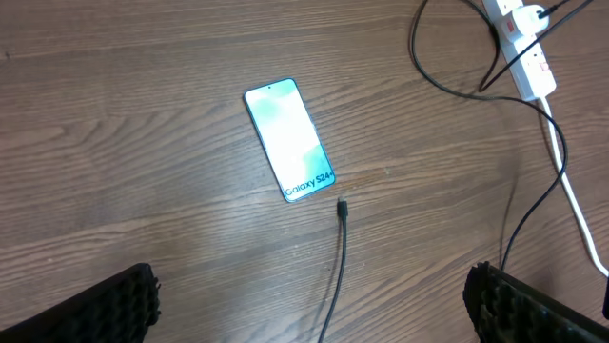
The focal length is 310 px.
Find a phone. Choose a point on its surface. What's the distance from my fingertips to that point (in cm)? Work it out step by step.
Where the fingertips would meet: pixel (302, 281), depth ≈ 9.5 cm
Phone: pixel (297, 155), depth ≈ 41.1 cm
Ahead = object depth - fingertip depth = 41.1 - 9.5 = 31.6 cm
Right of the fingertips ≈ -1.0 cm
Down from the fingertips ≈ -5.5 cm
Distance = √(ahead² + right² + down²) = √(31.6² + (-1.0)² + (-5.5)²) = 32.1 cm
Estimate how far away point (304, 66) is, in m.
0.44
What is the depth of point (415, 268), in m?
0.44
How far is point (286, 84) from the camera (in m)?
0.42
